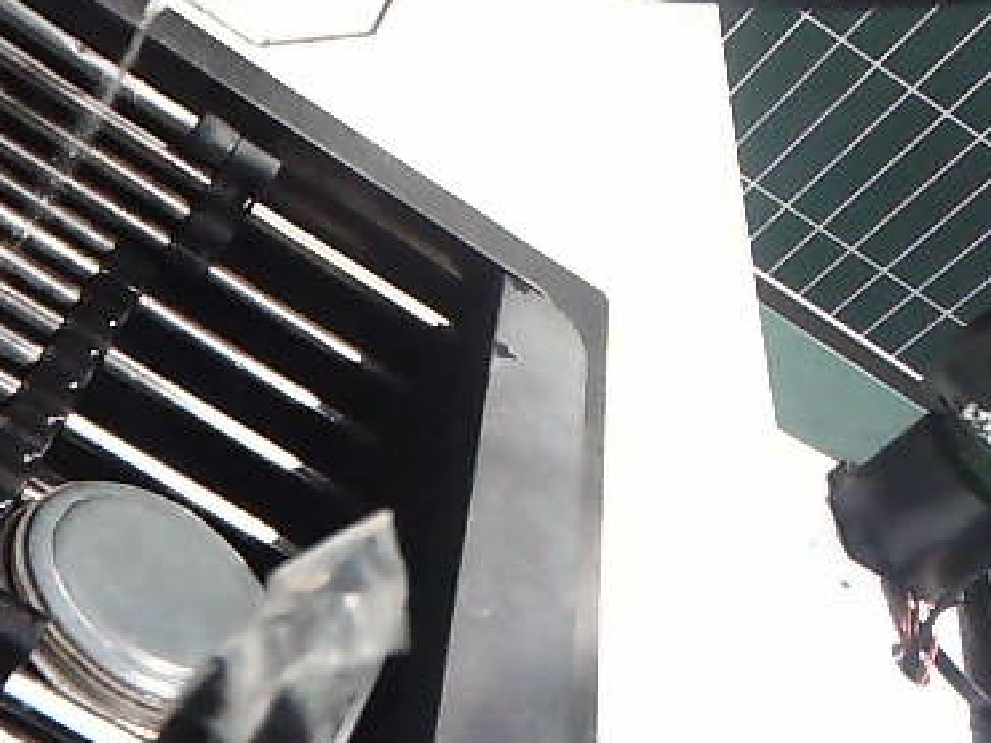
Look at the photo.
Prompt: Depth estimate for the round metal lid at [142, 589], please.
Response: 32.2 cm

